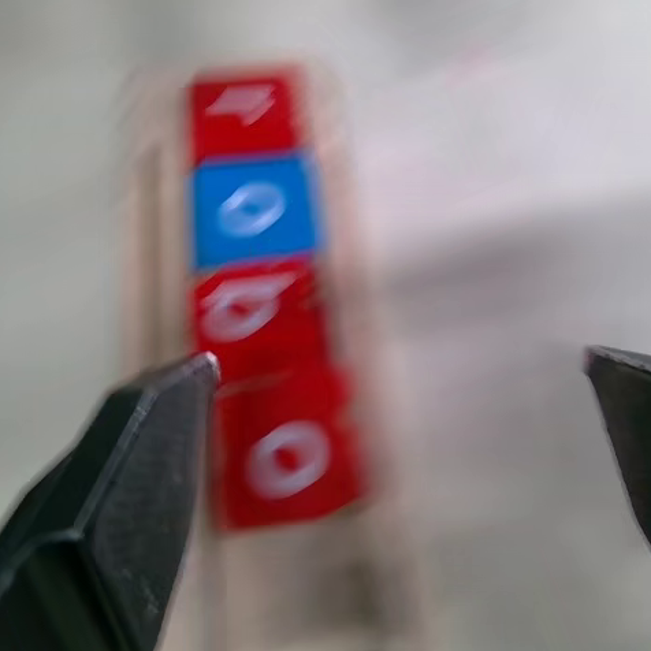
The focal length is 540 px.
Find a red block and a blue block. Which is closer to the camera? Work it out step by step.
Red block: at (286, 441), depth: about 11.6 cm
Blue block: at (256, 211), depth: about 13.9 cm
Comparison: 11.6 < 13.9
Answer: red block
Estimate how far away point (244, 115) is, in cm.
15.0
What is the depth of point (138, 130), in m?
0.15
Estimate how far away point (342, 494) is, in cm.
11.4
